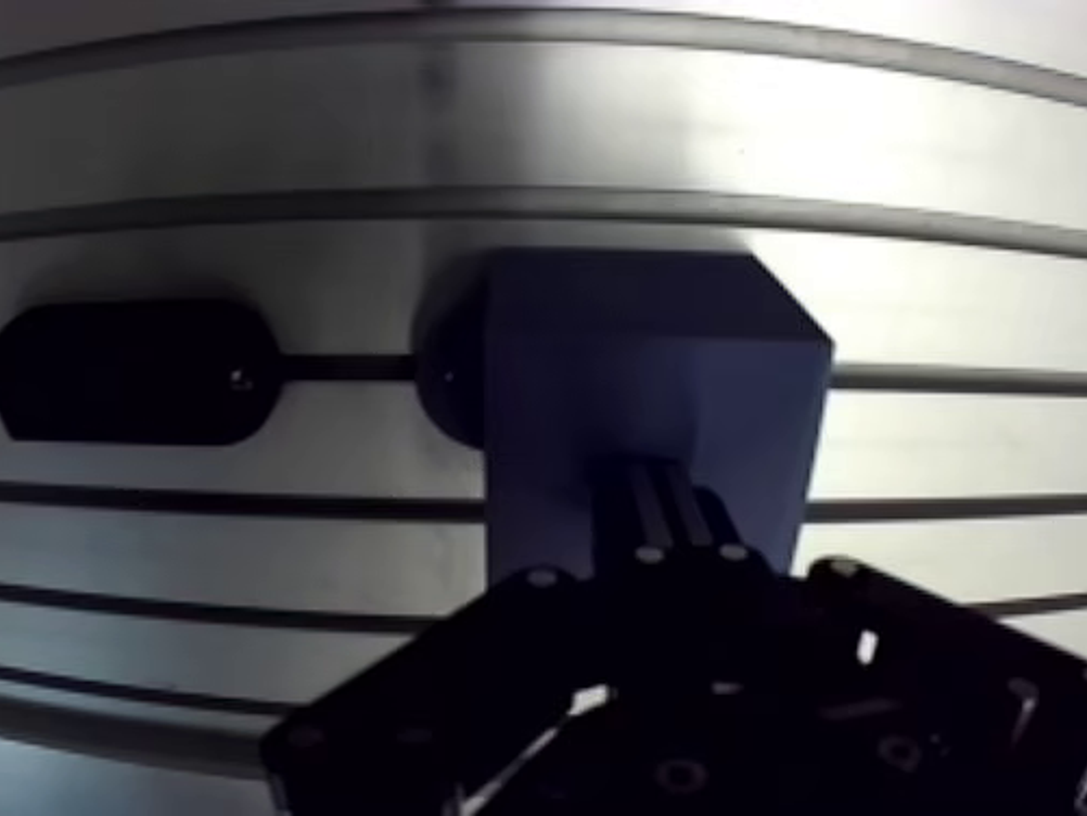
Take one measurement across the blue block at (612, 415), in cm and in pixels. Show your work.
True size ≈ 7.4 cm
Endpoints: (484, 415), (821, 415)
Apparent size = 821 - 484 = 337 px
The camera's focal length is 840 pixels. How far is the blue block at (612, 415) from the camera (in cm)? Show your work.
Depth = focal length · true size / apparent size = 840 · 7.4 / 337 = 18.4 cm
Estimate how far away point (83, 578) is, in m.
0.29
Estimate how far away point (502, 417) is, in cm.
17.5
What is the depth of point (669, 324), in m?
0.18
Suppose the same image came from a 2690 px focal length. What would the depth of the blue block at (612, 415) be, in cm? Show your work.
Depth = focal length · true size / apparent size = 2690 · 7.4 / 337 = 59.1 cm
